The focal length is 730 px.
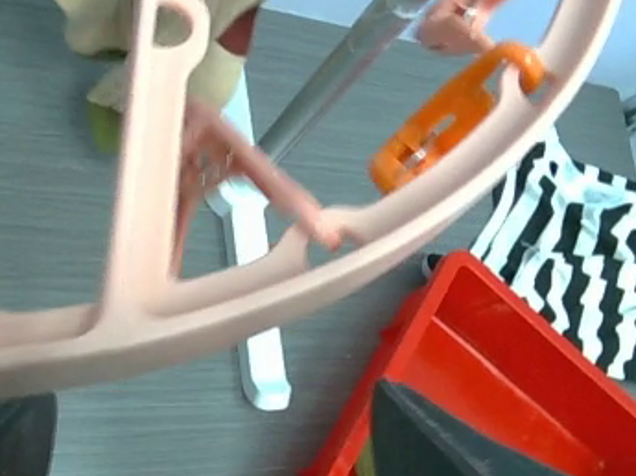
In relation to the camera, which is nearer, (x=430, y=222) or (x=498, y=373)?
(x=430, y=222)

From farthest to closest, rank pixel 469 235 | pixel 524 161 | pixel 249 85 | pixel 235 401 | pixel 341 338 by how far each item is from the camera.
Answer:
pixel 524 161, pixel 469 235, pixel 249 85, pixel 341 338, pixel 235 401

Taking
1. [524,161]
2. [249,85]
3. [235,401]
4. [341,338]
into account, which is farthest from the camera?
[524,161]

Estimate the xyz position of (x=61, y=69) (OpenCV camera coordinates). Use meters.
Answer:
(-0.205, -0.135, 0.572)

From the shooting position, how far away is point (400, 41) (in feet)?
2.526

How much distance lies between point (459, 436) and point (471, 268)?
50.6cm

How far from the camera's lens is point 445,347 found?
26.01 inches

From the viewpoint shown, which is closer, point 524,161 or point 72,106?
point 72,106

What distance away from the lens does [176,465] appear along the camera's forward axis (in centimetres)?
50.5

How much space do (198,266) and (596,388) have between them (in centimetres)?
35.5

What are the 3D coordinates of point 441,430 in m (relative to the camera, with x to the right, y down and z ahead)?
(0.018, 0.029, 0.110)

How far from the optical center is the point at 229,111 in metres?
0.613

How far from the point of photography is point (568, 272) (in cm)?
72.3

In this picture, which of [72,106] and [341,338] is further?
[341,338]

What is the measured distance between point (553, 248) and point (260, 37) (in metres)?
0.348

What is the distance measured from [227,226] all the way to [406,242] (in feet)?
1.529

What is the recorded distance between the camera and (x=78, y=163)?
55.1cm

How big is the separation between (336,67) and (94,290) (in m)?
0.236

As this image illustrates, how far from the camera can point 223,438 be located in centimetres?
53.0

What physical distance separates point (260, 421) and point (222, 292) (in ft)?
1.501

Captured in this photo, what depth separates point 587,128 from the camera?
87.4 centimetres

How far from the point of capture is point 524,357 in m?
0.652

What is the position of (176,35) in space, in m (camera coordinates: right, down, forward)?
(-0.025, -0.035, 0.128)
